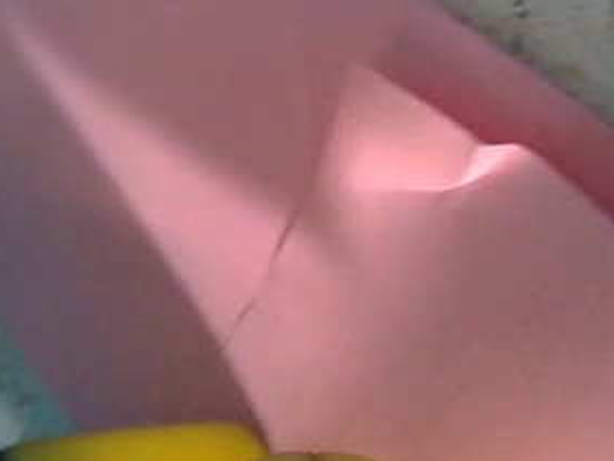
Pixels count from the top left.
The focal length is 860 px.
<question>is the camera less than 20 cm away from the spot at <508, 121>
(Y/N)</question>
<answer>Y</answer>
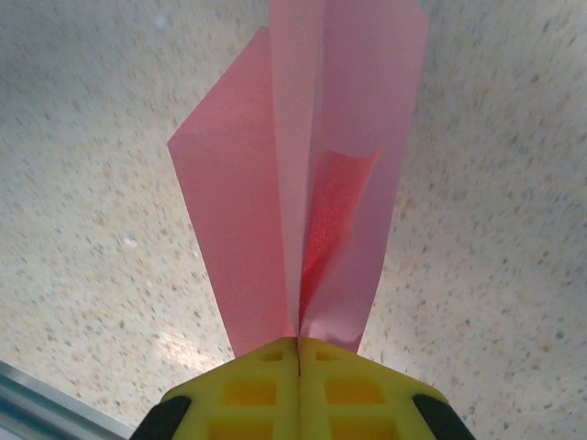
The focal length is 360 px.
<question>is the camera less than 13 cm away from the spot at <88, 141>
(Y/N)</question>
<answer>N</answer>
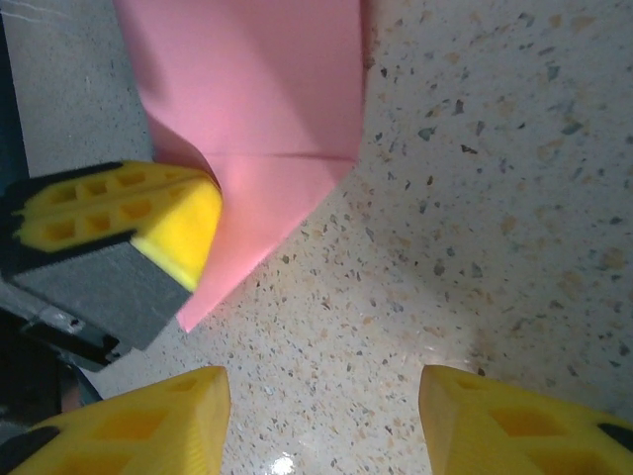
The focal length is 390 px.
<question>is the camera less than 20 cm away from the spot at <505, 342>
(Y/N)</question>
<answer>Y</answer>
